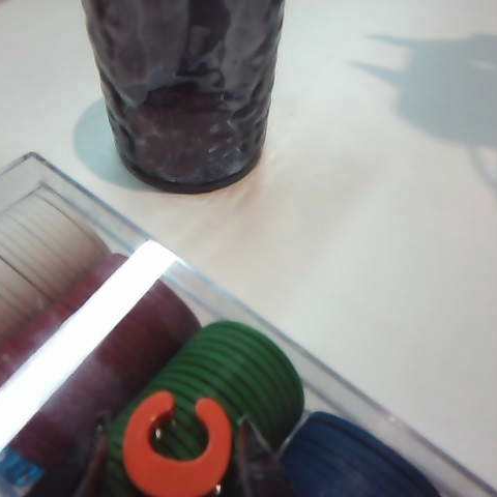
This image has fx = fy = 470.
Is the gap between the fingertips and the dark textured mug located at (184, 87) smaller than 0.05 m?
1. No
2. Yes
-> 1
